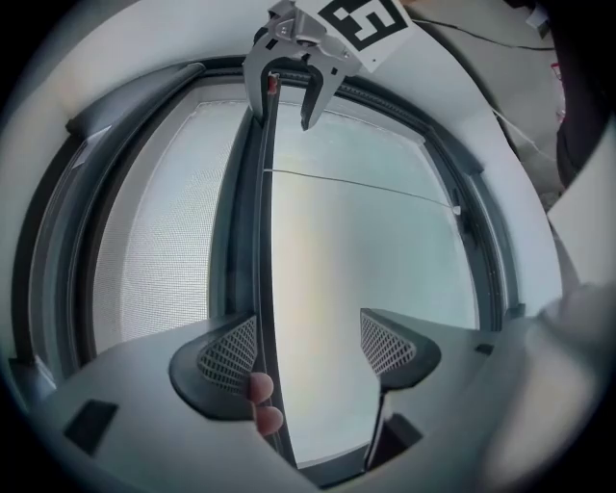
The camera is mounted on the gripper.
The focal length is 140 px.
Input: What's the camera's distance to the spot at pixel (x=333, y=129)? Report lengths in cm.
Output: I'd estimate 31.4 cm.
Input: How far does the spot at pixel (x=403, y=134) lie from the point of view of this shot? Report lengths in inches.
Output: It's about 15.4 in away.
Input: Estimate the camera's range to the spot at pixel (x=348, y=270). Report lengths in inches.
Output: I'd estimate 8.3 in.
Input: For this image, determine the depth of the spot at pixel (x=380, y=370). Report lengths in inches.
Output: Looks like 2.6 in.
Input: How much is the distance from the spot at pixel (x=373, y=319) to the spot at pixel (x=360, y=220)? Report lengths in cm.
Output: Just about 19.1 cm.
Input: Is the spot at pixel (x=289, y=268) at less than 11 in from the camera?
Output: Yes
